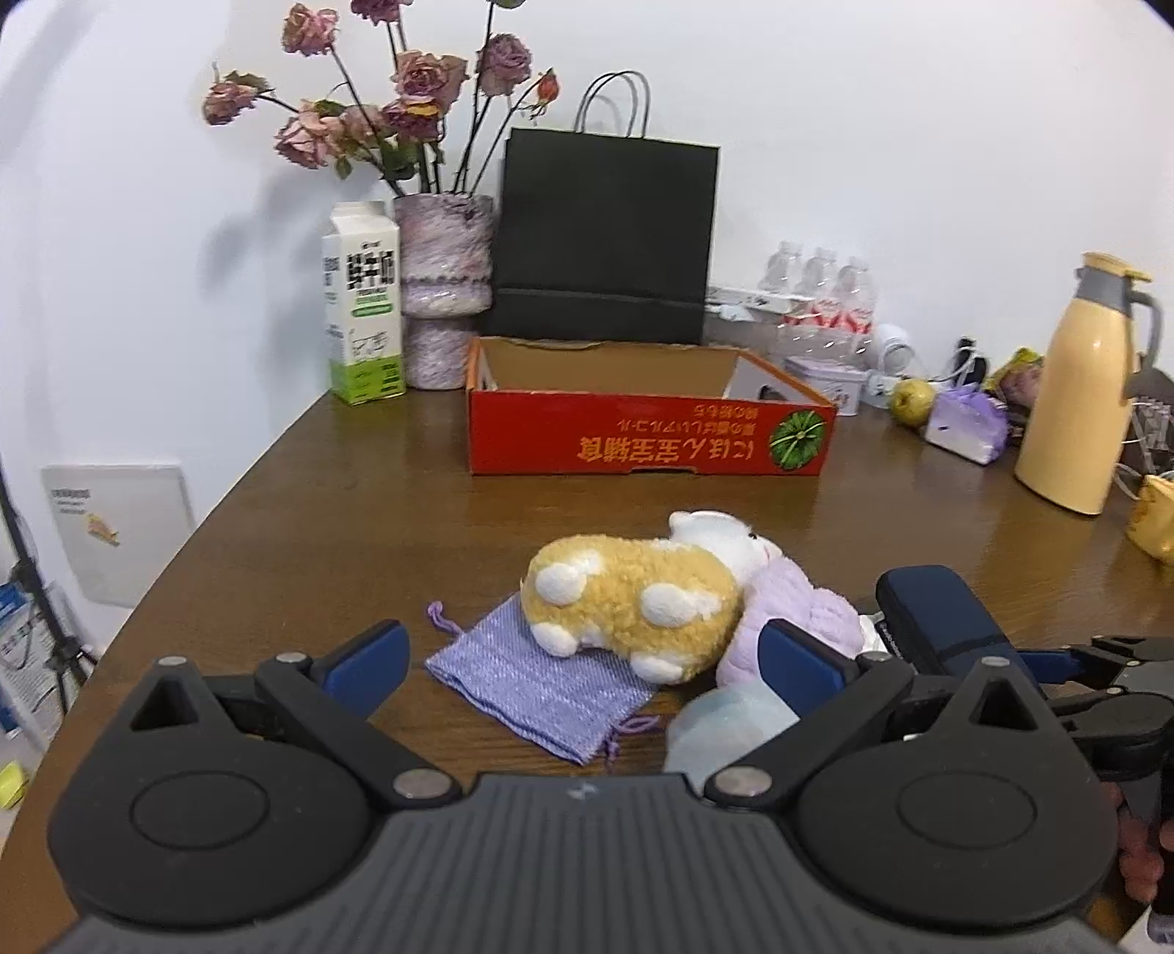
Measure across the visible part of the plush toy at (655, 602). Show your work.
Actual span ~ 10.2 cm
Edges: (532, 631), (747, 581)
Apparent span = sqrt((747 - 532)**2 + (631 - 581)**2) = 221 px
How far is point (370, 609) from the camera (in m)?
0.281
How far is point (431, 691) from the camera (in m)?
0.233
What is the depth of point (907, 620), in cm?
24.6
